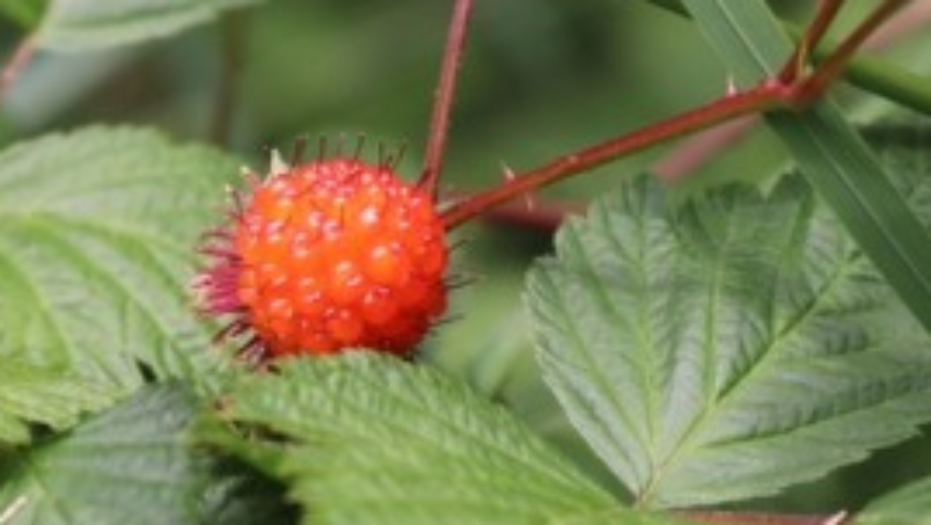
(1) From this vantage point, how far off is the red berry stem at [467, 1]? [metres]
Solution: 0.279 m
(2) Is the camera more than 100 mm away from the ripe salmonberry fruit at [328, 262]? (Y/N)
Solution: Y
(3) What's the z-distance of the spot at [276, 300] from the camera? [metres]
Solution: 0.264 m
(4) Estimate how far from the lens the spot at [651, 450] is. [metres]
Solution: 0.265 m
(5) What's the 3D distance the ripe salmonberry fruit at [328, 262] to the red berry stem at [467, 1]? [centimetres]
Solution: 3.1 cm
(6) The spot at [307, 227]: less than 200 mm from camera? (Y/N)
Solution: N
